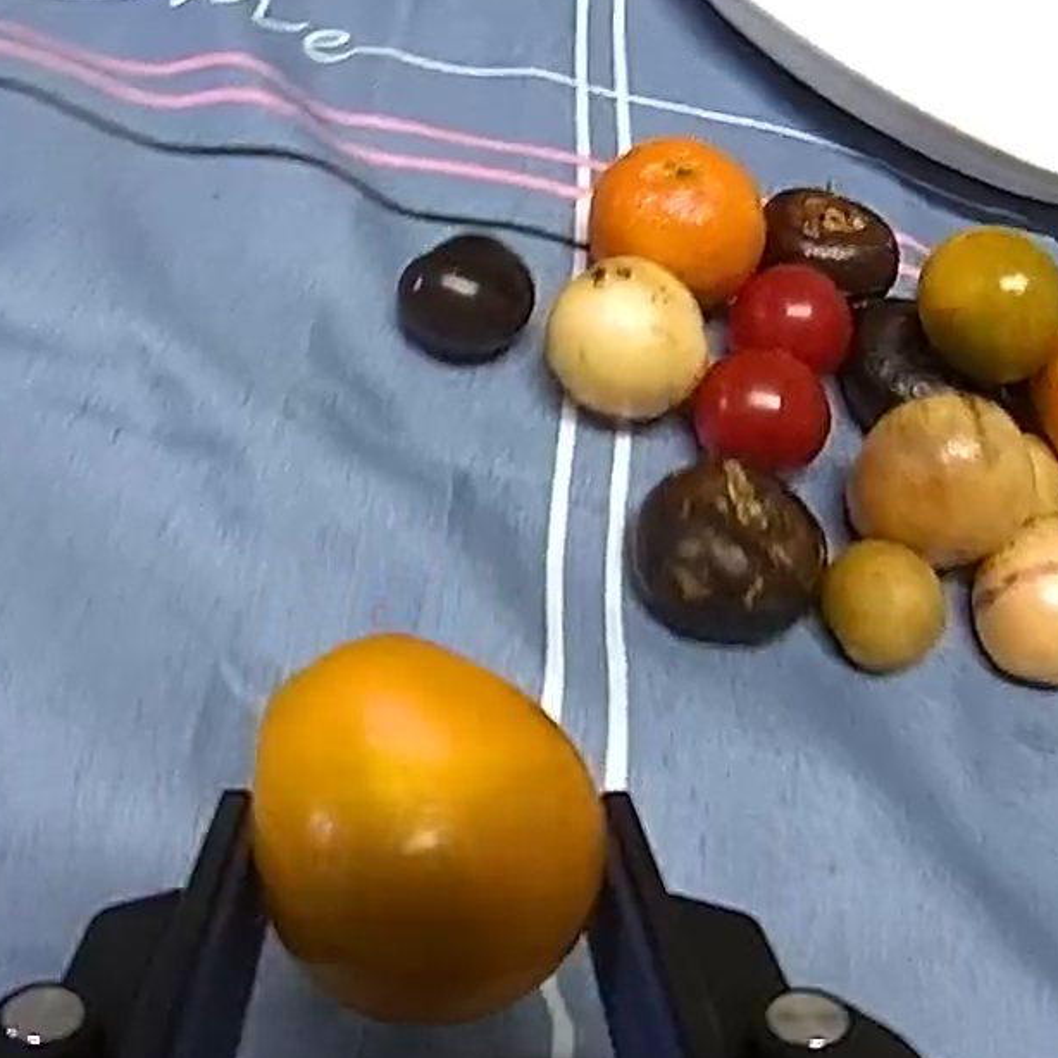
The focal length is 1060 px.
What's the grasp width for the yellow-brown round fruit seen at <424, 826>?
36 millimetres.

